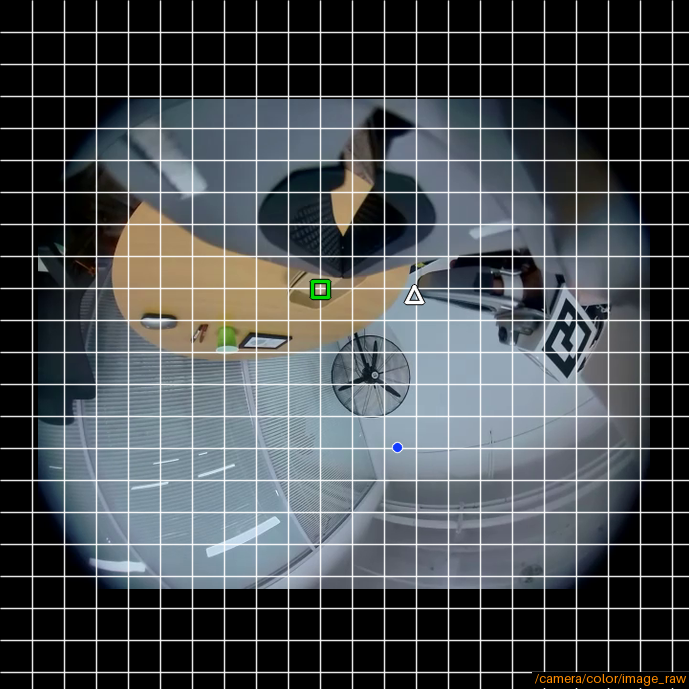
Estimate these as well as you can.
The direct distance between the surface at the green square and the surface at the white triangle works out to one hundred forty-seven centimetres.
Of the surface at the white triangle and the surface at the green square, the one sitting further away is the surface at the white triangle.
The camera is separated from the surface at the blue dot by one hundred fifty centimetres.
